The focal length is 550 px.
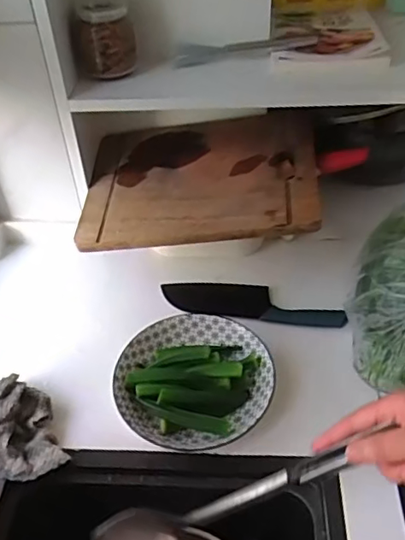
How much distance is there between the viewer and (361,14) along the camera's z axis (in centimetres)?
96.0

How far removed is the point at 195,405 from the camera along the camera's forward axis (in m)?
0.671

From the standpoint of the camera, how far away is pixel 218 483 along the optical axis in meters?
0.659

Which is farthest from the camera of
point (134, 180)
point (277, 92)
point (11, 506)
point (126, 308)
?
point (126, 308)

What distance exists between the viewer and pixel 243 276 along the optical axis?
871 millimetres

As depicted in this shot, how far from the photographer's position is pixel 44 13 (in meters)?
0.690

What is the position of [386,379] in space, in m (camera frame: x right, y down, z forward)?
(0.223, 0.132, 0.671)

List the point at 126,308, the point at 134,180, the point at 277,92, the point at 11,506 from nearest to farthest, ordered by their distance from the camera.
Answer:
1. the point at 11,506
2. the point at 277,92
3. the point at 134,180
4. the point at 126,308

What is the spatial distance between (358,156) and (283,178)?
145mm

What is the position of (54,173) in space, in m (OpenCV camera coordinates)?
(-0.239, -0.155, 0.878)

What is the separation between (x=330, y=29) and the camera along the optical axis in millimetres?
928

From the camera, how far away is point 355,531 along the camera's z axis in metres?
0.697

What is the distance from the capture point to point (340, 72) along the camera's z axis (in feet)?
2.629

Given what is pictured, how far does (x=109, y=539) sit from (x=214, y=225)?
41.7cm

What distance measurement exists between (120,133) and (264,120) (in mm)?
254

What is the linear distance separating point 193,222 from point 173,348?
186mm

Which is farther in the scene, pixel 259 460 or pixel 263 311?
pixel 263 311

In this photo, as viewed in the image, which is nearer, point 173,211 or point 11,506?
point 11,506

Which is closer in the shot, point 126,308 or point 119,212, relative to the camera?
point 119,212

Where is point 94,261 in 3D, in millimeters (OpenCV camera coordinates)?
(-193, -16, 978)

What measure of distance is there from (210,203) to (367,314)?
272 mm

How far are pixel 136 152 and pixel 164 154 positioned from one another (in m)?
0.048

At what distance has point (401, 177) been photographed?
3.448 ft
